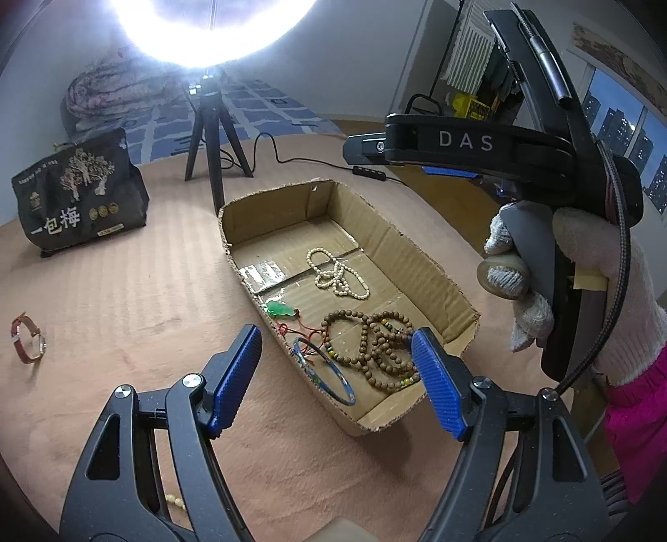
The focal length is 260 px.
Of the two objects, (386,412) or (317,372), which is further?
(317,372)

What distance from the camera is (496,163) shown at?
0.082 meters

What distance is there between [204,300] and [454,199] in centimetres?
135.1

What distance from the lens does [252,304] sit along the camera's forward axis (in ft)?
0.851

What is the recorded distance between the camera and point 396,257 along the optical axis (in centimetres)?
30.1

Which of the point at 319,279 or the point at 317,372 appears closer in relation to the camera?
the point at 317,372

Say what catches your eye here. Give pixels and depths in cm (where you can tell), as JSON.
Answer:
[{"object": "watch", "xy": [28, 343]}, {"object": "brown beads", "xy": [371, 345], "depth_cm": 24.7}]

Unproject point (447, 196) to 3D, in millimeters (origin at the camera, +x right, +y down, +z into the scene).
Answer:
(622, -367, 1283)

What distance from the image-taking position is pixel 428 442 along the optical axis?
193 mm

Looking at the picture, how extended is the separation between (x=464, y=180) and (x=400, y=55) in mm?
1150

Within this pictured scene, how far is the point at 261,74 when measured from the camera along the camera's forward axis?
4.035ft

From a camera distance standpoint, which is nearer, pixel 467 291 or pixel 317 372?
pixel 317 372

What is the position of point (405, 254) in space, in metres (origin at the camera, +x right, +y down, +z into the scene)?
(0.083, -0.010, 0.289)

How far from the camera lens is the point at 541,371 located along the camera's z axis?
0.263m

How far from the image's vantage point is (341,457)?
0.577 feet

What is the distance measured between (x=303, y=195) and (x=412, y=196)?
0.263m

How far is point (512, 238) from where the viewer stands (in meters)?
0.106

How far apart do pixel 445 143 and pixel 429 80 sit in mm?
2476
